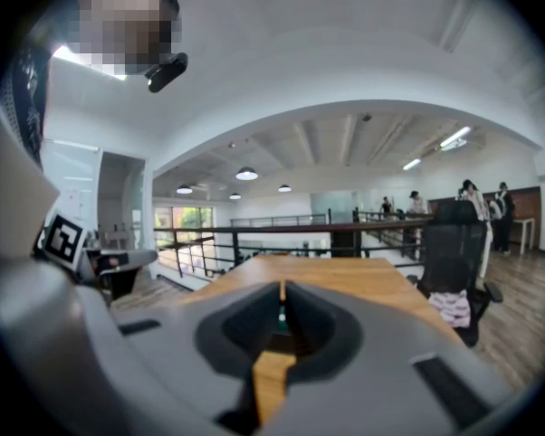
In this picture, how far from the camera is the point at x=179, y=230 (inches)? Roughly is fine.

77 inches

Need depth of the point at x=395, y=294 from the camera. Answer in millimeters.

390 millimeters

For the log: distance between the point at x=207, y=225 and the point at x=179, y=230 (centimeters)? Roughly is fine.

528 centimeters

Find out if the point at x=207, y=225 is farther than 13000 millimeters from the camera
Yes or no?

no

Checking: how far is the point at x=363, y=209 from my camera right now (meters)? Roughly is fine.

5.35 meters

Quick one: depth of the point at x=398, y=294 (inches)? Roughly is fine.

15 inches

